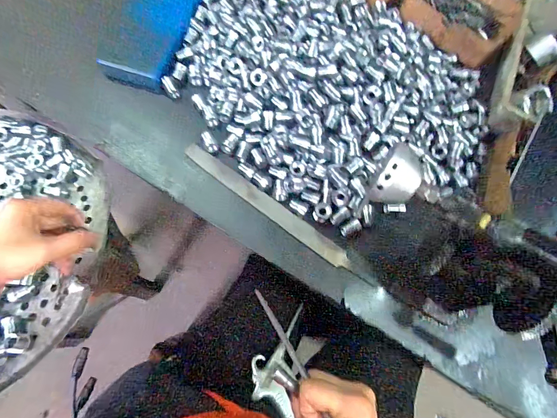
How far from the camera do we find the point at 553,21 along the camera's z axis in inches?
20.71

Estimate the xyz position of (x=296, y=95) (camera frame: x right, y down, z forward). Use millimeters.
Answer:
(23, -152, 430)

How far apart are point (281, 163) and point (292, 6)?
274 millimetres

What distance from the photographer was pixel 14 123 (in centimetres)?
46.4

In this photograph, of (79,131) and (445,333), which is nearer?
(445,333)

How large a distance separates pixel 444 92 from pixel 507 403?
41.3 cm

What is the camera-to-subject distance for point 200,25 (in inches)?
19.33

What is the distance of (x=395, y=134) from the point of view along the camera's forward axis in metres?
0.440

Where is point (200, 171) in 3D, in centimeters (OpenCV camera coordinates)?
(-10.7, -5.1, 43.3)

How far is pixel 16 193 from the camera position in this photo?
433 mm

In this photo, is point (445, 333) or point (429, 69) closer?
point (445, 333)

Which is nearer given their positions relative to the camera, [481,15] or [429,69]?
[429,69]

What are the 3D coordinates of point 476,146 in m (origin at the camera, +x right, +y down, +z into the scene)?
(0.291, -0.092, 0.481)

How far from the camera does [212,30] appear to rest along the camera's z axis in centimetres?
48.8

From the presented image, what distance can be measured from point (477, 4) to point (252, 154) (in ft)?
1.565

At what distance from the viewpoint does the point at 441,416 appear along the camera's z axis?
0.929 m

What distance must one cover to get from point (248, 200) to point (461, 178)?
299 mm

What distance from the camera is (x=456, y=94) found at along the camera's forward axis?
1.622 ft

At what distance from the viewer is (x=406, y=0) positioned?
0.528 metres

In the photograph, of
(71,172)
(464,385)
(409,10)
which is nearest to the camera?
(464,385)

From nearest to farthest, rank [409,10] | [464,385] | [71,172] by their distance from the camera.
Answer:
[464,385] → [71,172] → [409,10]

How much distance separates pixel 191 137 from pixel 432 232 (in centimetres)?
34.9

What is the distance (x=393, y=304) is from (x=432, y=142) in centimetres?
23.4
